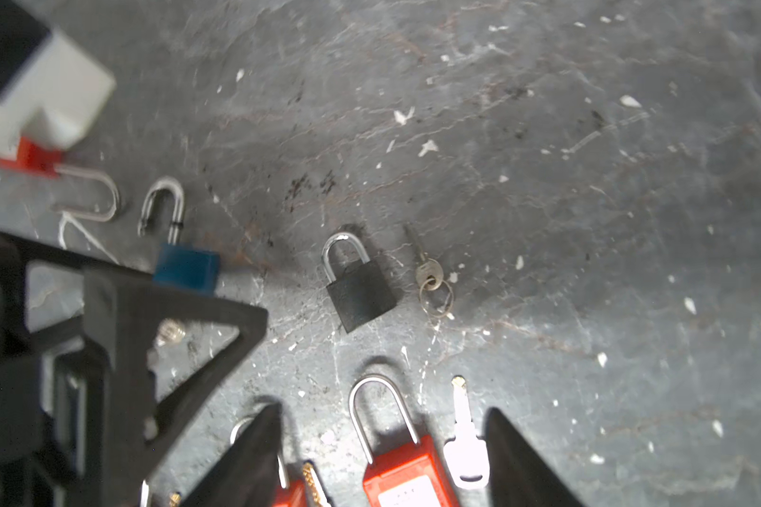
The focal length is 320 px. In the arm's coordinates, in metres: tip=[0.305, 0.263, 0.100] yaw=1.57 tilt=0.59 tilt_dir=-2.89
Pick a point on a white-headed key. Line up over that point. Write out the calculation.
White-headed key: at (464, 451)
Spot straight below the gripper: (405, 350)
Offset right in the image ≈ 0.032 m
Offset up in the image ≈ -0.049 m
Image right, in the arm's axes = (cos(yaw), sin(yaw)) = (cos(1.57), sin(1.57)) = (0.001, 1.000)
Image up, in the arm's axes = (-sin(yaw), cos(yaw)) = (-1.000, 0.001)
Move = offset right × image right + offset up × image up = 0.032 × (0.001, 1.000) + (-0.049) × (-1.000, 0.001) = (0.049, 0.032) m
Target = tip + move = (0.305, 0.263) + (0.049, 0.032) = (0.354, 0.295) m
Distance to move = √(0.049² + 0.032²) = 0.059 m
Lined up before moving (within 0.02 m)? 0.059 ≥ 0.02, so no
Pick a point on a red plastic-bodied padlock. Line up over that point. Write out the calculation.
Red plastic-bodied padlock: at (409, 486)
Spot straight below the gripper: (405, 350)
Offset right in the image ≈ 0.003 m
Offset up in the image ≈ -0.057 m
Image right, in the arm's axes = (cos(yaw), sin(yaw)) = (cos(1.57), sin(1.57)) = (0.001, 1.000)
Image up, in the arm's axes = (-sin(yaw), cos(yaw)) = (-1.000, 0.001)
Move = offset right × image right + offset up × image up = 0.003 × (0.001, 1.000) + (-0.057) × (-1.000, 0.001) = (0.057, 0.003) m
Target = tip + move = (0.305, 0.263) + (0.057, 0.003) = (0.362, 0.266) m
Distance to move = √(0.057² + 0.003²) = 0.057 m
Lined up before moving (within 0.02 m)? 0.057 ≥ 0.02, so no
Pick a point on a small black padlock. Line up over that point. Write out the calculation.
Small black padlock: at (358, 289)
Spot straight below the gripper: (405, 350)
Offset right in the image ≈ -0.025 m
Offset up in the image ≈ 0.032 m
Image right, in the arm's axes = (cos(yaw), sin(yaw)) = (cos(1.57), sin(1.57)) = (0.001, 1.000)
Image up, in the arm's axes = (-sin(yaw), cos(yaw)) = (-1.000, 0.001)
Move = offset right × image right + offset up × image up = -0.025 × (0.001, 1.000) + 0.032 × (-1.000, 0.001) = (-0.032, -0.025) m
Target = tip + move = (0.305, 0.263) + (-0.032, -0.025) = (0.273, 0.238) m
Distance to move = √((-0.032)² + (-0.025)²) = 0.041 m
Lined up before moving (within 0.02 m)? 0.041 ≥ 0.02, so no
